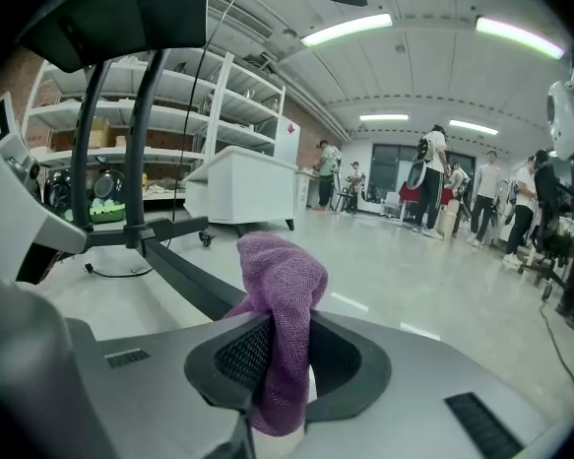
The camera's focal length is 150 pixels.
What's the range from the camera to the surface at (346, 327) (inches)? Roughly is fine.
I'd estimate 3 inches.
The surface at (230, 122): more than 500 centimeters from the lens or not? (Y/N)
N
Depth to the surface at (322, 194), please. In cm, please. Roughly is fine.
That's 334 centimeters.
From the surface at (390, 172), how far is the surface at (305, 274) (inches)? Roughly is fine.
That's roughly 240 inches.
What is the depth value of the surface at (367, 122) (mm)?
Around 3928 millimeters.
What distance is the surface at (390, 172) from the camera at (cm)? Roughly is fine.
It's roughly 452 centimeters from the lens.
